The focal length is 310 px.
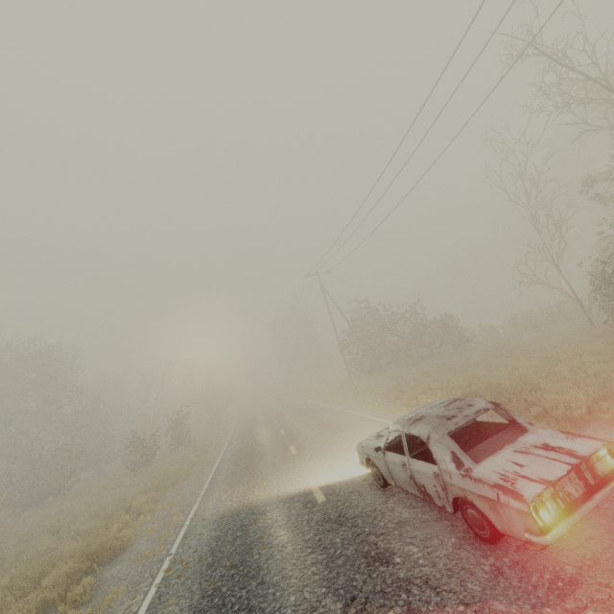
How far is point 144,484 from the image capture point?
48.3 ft

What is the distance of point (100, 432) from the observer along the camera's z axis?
30.0 meters

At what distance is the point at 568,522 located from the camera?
3.12 metres

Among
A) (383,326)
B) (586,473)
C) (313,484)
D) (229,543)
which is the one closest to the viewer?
(586,473)

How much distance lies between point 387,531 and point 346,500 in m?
1.63

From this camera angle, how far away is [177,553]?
7.12 m

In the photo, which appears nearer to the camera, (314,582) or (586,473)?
(586,473)

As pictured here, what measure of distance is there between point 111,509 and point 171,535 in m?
7.70

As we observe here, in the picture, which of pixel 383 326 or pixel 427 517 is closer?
pixel 427 517

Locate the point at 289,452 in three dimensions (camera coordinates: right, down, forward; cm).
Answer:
(-69, 568, 1201)

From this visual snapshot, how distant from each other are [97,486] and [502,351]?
27.5 meters

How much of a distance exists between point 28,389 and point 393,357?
104 feet

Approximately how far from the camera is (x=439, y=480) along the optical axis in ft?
14.3

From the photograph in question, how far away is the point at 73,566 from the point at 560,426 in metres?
11.9

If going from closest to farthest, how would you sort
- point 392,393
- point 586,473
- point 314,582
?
point 586,473 → point 314,582 → point 392,393

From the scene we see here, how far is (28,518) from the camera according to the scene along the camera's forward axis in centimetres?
1892

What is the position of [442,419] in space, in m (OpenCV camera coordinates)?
(2.08, 1.73, 4.71)

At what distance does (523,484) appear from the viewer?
3410 millimetres

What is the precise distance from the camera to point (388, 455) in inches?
223

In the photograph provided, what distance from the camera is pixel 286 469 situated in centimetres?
997

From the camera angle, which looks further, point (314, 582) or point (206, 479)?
point (206, 479)
